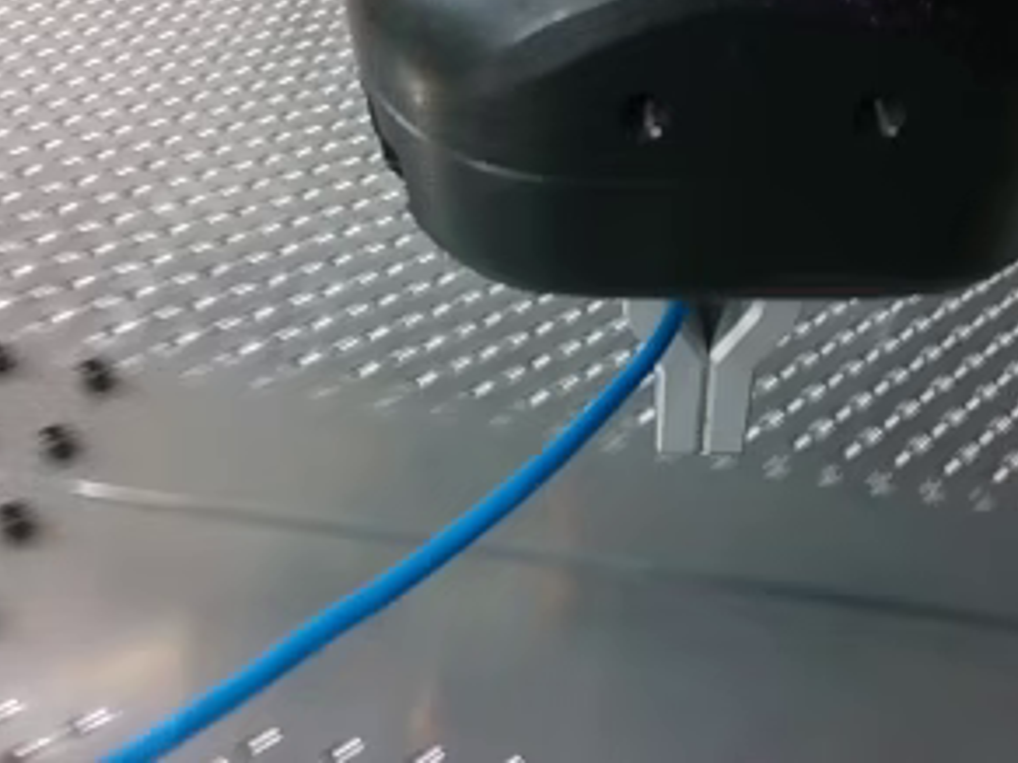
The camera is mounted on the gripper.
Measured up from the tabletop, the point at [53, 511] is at 0.0 in.
